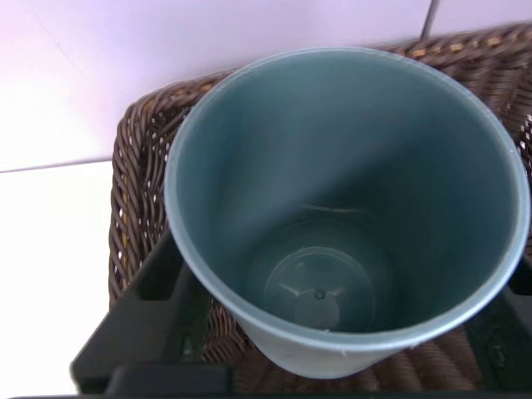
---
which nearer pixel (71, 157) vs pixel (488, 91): pixel (488, 91)
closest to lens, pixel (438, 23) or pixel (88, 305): pixel (438, 23)
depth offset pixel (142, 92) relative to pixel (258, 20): 56 mm
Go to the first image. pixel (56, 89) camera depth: 243 mm
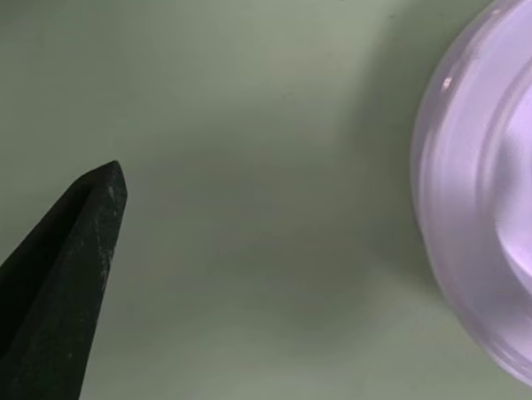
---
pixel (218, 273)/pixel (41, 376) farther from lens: pixel (218, 273)
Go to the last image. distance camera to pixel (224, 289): 170 mm
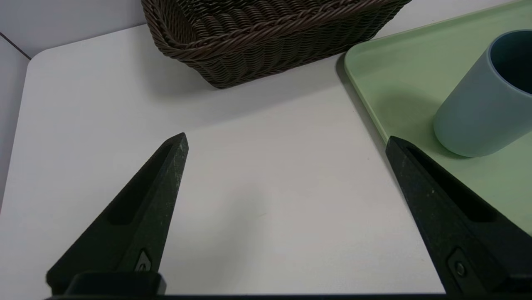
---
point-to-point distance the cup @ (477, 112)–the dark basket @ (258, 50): 206 mm
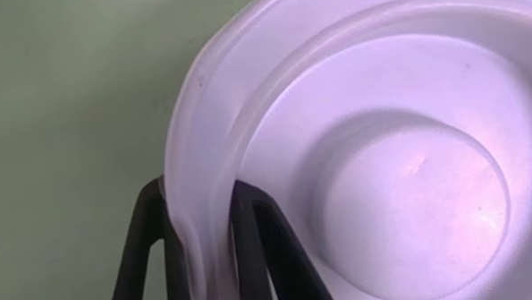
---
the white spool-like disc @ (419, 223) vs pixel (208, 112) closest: pixel (208, 112)
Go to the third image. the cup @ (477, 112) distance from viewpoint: 222 mm
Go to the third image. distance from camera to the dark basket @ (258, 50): 276 mm
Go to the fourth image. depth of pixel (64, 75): 129 mm
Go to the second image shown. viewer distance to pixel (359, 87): 152 mm
